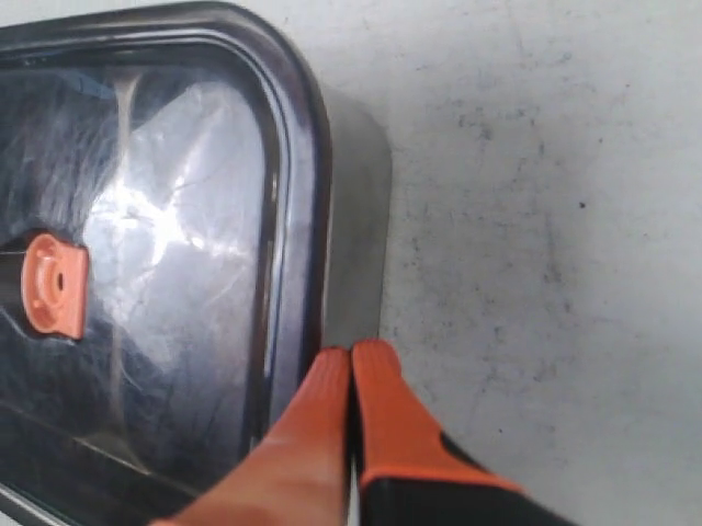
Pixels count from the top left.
Q1. Measure the straight-line distance from point (562,510) to point (213,82).
A) 15.8 cm
B) 7.6 cm
A1. A

Q2. Measure the straight-line distance from point (128,285) to point (88,42).
A) 6.9 cm
B) 4.1 cm
A2. A

Q3. Measure the straight-line distance from point (478,58) to point (689,205).
A) 17.7 cm
B) 11.3 cm
C) 7.3 cm
A3. C

Q4. Depth to point (128,285), please.
A) 14.8 cm
B) 26.2 cm
C) 81.9 cm
D) 46.3 cm
A4. A

Q5. i need the depth for point (213,82)
A) 29.2 cm
B) 13.2 cm
C) 19.7 cm
A5. B

Q6. Point (689,205) further away than point (478,58)?
A) Yes
B) No
A6. B

Q7. How far is point (38,290) from me, looking through this camera?
A) 75.6 cm
B) 16.4 cm
C) 35.2 cm
A7. B

Q8. Depth of point (562,510) from the viewer?
A) 16.5 cm
B) 35.3 cm
C) 7.7 cm
A8. A

